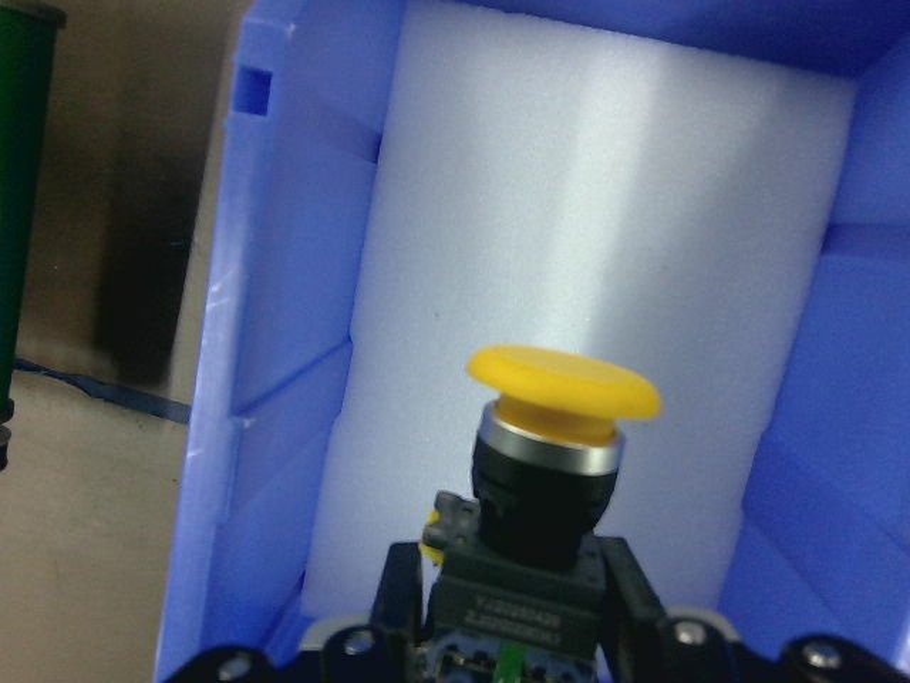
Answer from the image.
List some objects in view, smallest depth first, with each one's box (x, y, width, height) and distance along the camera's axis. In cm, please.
- blue plastic bin: [158, 0, 752, 679]; 21.6 cm
- green cylinder: [0, 0, 65, 423]; 23.9 cm
- white foam sheet: [303, 0, 552, 616]; 25.1 cm

